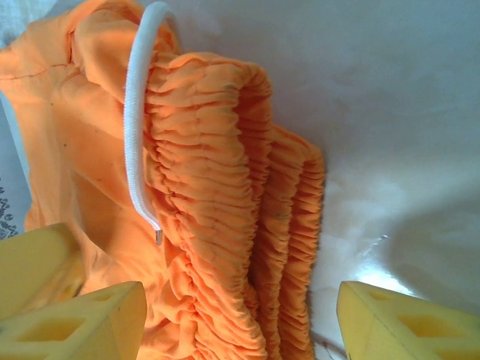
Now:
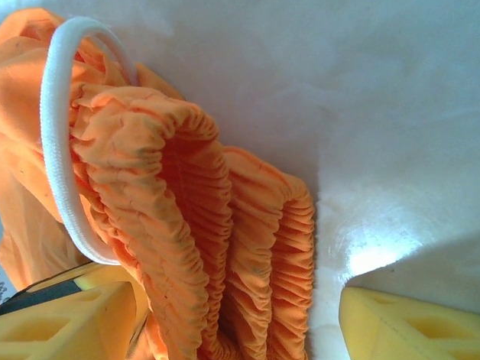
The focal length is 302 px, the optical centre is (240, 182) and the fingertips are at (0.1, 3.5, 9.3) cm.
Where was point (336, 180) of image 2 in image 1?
[343, 160]
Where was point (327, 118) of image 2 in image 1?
[341, 108]
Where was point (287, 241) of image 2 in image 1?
[300, 204]
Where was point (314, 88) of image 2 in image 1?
[332, 84]
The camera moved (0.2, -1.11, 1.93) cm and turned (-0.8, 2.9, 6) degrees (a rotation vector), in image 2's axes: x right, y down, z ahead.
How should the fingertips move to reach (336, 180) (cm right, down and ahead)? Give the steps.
In image 1: (343, 160)
Lens distortion: small
With the camera's turn undone = (343, 160) rotated by (0.8, -2.9, -6) degrees = (323, 146)
Shift in y = 146 − 180 = -34 px
Pixels from centre = 146 − 182 = -36 px
Depth = (focal length × move down − pixels from centre × move ahead) / shift = (302 × (-1.11) − (-36) × 1.93) / (-34) = (-335.22 − (-69.48)) / (-34) = -265.74 / (-34) = 7.8 cm
Right of the camera = (x − centre x) × depth / focal length = (336 − 240) × 7.8 / 302 = 2.5 cm
Down from the camera = (y − centre y) × depth / focal length = (180 − 182) × 7.8 / 302 = -0.1 cm
From the fingertips = (right, down, depth) − fingertips = (2.5, -0.1, 7.8) − (0.1, 3.5, 9.3) = (2.4, -3.6, -1.5) cm
Is that point where the fingertips would close? no
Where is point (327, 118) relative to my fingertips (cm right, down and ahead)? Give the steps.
In image 1: (341, 108)
Lens distortion: small
With the camera's turn undone = (341, 108) rotated by (0.8, -2.9, -6) degrees = (316, 95)
Shift in y = 95 − 118 = -23 px
Pixels from centre = 95 − 182 = -87 px
Depth = (focal length × move down − pixels from centre × move ahead) / shift = (302 × (-1.11) − (-87) × 1.93) / (-23) = (-335.22 − (-167.91)) / (-23) = -167.31 / (-23) = 7.3 cm
Right of the camera = (x − centre x) × depth / focal length = (327 − 240) × 7.3 / 302 = 2.1 cm
Down from the camera = (y − centre y) × depth / focal length = (118 − 182) × 7.3 / 302 = -1.5 cm
From the fingertips = (right, down, depth) − fingertips = (2.1, -1.5, 7.3) − (0.1, 3.5, 9.3) = (2.0, -5.0, -2.0) cm
Is that point where the fingertips would close? no
